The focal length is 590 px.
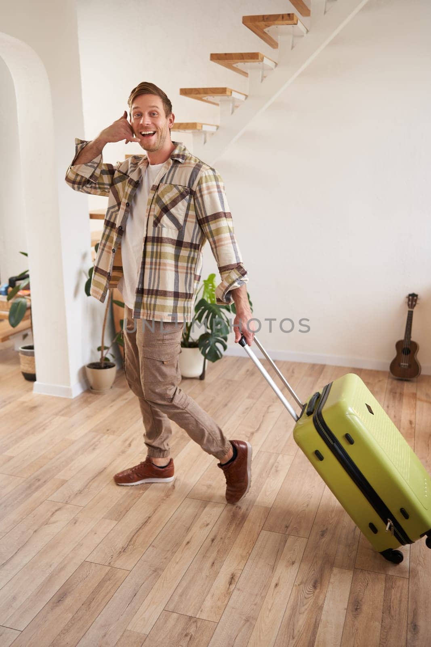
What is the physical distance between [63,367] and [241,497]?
5.27 feet

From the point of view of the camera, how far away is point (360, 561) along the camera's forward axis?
2.13 m

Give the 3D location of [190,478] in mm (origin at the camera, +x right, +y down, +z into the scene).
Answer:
(-117, 713, 2709)

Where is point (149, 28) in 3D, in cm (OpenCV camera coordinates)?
(-46, -208, 414)

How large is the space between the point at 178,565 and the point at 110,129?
165 centimetres

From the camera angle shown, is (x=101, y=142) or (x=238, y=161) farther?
(x=238, y=161)

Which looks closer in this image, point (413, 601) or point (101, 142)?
point (413, 601)

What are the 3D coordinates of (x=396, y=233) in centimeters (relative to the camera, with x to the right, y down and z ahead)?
(121, -60, 395)

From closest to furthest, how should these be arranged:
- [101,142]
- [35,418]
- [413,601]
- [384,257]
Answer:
[413,601]
[101,142]
[35,418]
[384,257]

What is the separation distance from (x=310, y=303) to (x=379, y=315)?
492 millimetres

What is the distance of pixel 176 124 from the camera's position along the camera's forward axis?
140 inches

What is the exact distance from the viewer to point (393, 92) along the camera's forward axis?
147 inches

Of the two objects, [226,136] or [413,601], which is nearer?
[413,601]

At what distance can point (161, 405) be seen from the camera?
2373 mm

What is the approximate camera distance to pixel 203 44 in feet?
13.3

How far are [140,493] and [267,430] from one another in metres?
0.92

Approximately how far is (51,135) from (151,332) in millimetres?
1545

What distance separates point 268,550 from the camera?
2.20 metres

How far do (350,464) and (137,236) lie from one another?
3.83 ft

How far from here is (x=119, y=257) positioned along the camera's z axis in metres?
2.39

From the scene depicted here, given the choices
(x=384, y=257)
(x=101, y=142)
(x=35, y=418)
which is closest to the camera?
(x=101, y=142)

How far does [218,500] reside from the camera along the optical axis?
2531mm

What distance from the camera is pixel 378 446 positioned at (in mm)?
1951
